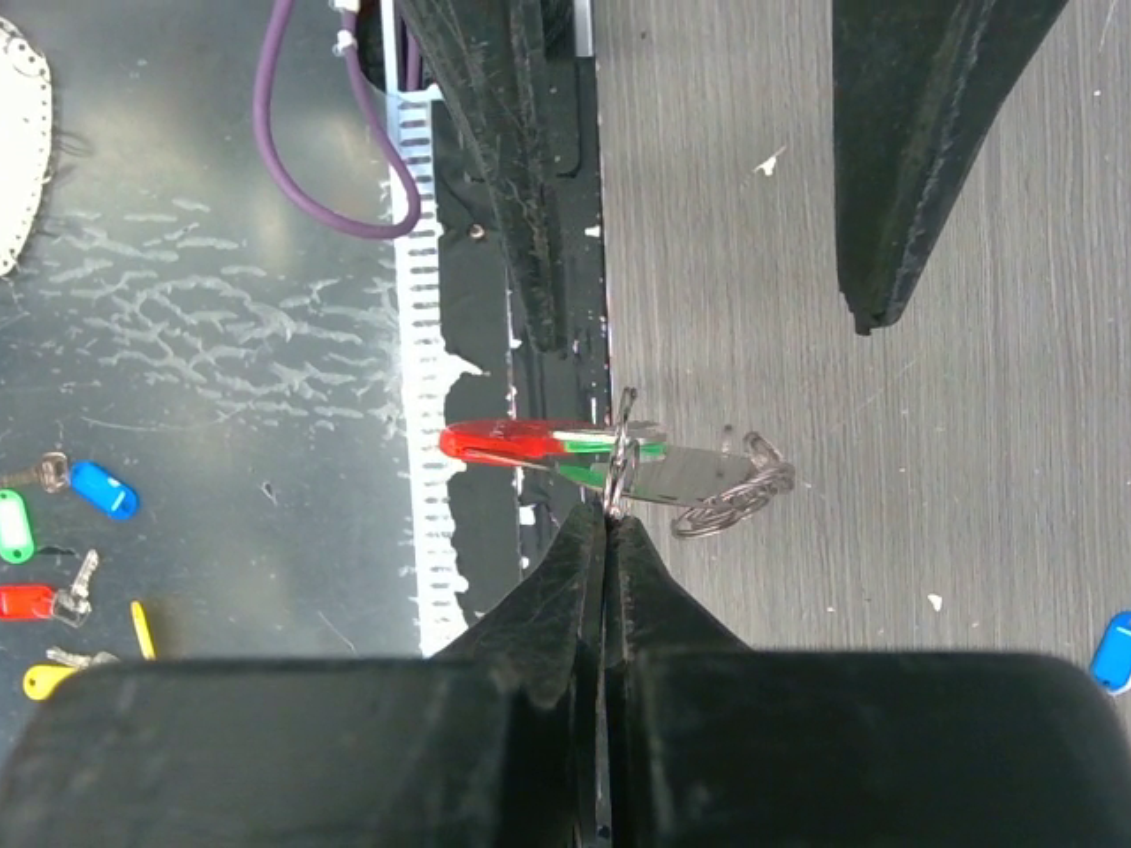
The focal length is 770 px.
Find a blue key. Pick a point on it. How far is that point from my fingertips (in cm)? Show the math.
Where the fingertips would meet: pixel (606, 526), depth ≈ 14.9 cm
Blue key: pixel (103, 490), depth ≈ 48.8 cm
Ahead = object depth − fingertip depth = 48.8 − 14.9 = 33.9 cm
Right of the fingertips ≈ -33.1 cm
Down from the fingertips ≈ 1.9 cm
Total distance = √(ahead² + right² + down²) = √(33.9² + (-33.1)² + 1.9²) = 47.4 cm
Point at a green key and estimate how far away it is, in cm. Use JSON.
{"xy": [9, 522], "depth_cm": 49.6}
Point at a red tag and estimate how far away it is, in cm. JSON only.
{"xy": [20, 601], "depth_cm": 50.2}
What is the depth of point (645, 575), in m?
0.106
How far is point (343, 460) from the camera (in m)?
0.480
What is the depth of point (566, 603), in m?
0.094
